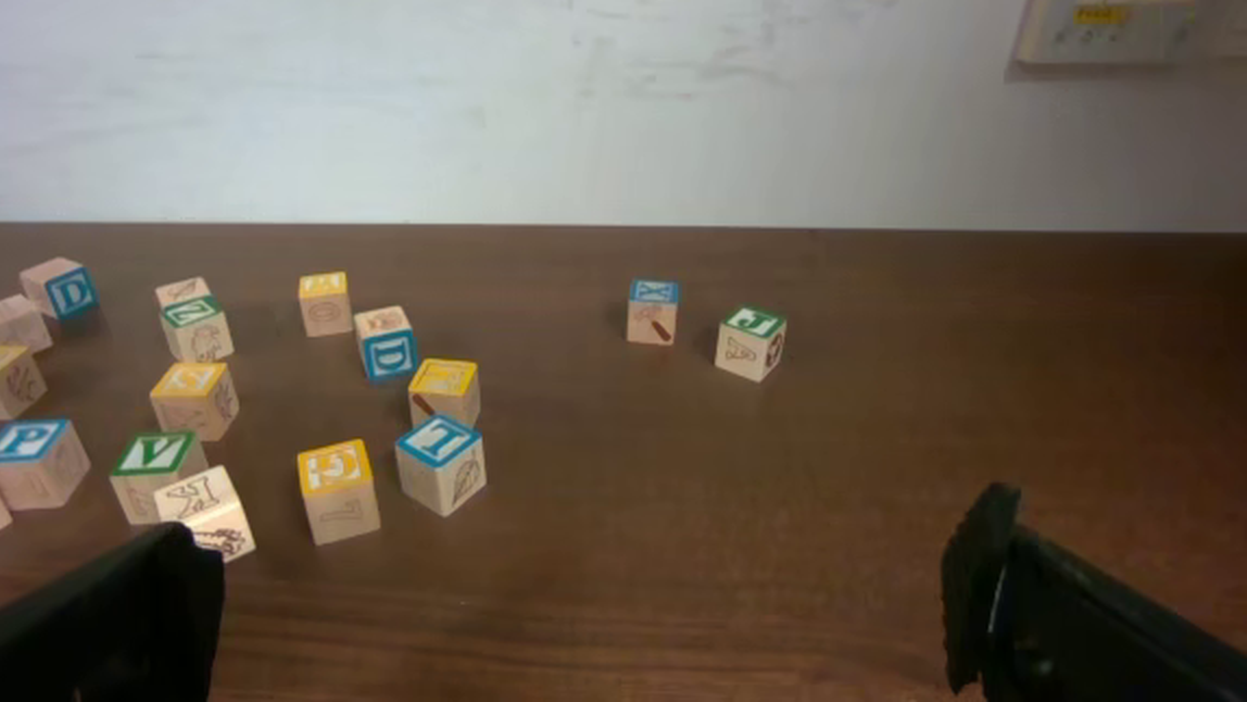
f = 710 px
Scanning sideways across the image, starting from which edge, left or right, would the cube seen at <337, 474> turn up sooner? Left
Would a gripper starting at the left edge of the image have more or less risk of hitting the cube seen at <337, 474> than one at the right edge? More
